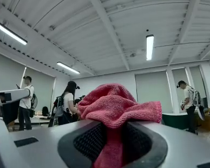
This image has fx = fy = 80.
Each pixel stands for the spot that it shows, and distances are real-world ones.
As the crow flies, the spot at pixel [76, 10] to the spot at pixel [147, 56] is 2.22 meters.
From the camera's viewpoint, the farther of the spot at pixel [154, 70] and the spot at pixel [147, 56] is the spot at pixel [154, 70].
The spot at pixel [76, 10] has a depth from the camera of 1.24 meters.
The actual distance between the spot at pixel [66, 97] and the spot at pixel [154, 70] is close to 3.61 meters.
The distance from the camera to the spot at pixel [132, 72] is 3.71 meters.
